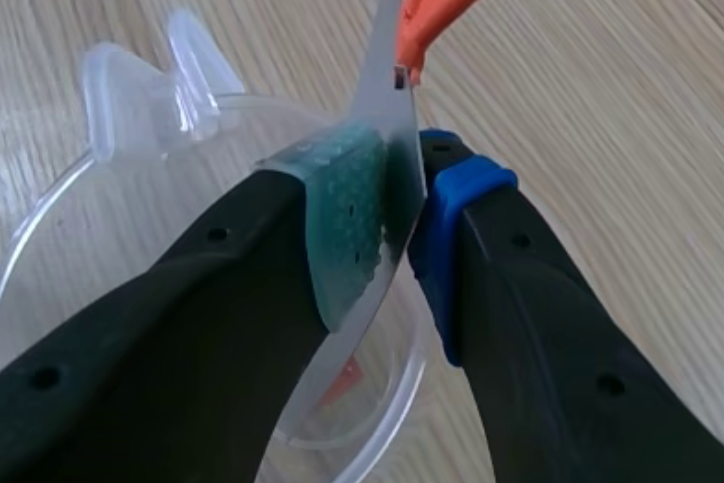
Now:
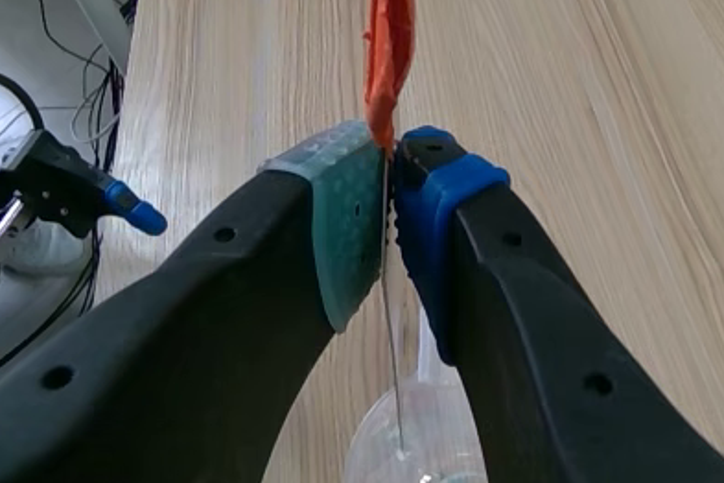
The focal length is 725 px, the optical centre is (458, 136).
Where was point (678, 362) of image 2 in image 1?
[576, 28]
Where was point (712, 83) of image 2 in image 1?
out of view
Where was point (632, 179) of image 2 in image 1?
out of view
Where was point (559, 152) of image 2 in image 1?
out of view
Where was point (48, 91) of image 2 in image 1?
out of view
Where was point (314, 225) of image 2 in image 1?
on the gripper
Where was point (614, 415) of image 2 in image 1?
on the gripper
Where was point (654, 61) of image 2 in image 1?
out of view
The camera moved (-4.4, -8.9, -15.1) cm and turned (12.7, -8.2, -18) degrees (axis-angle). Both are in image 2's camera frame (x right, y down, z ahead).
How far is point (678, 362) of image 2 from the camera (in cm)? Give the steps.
Same point in image 1: (576, 28)
Lens distortion: small
Corrected for the turn = (576, 28) rotated by (-12.7, 8.2, 18) degrees = (687, 246)
Shift in y = 246 − 362 = -116 px
Pixels from centre = 246 − 136 = 110 px
Depth = (focal length × move down − pixels from centre × move ahead) / shift = (725 × (-8.9) − 110 × (-15.1)) / (-116) = (-6452.5 − (-1661)) / (-116) = -4791.5 / (-116) = 41.3 cm
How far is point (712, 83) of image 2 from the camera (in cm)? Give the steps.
Same point in image 1: out of view, so can't triangulate
Depth ≈ 53.0 cm
